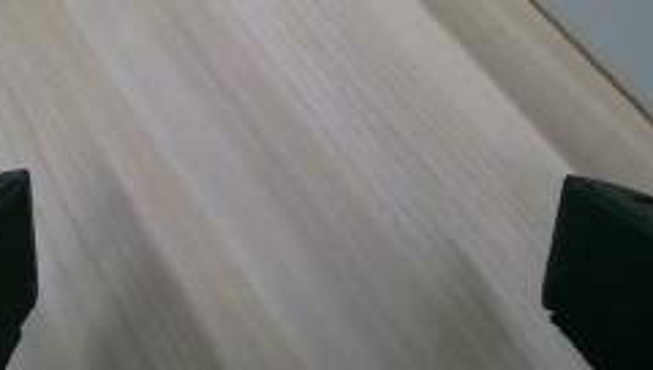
camera-to-pixel (x=14, y=180) distance ... 76 millimeters
pixel (x=227, y=131) distance from lens ... 125 millimeters
pixel (x=556, y=189) camera range ... 128 millimeters
depth of pixel (x=246, y=289) ... 116 millimeters
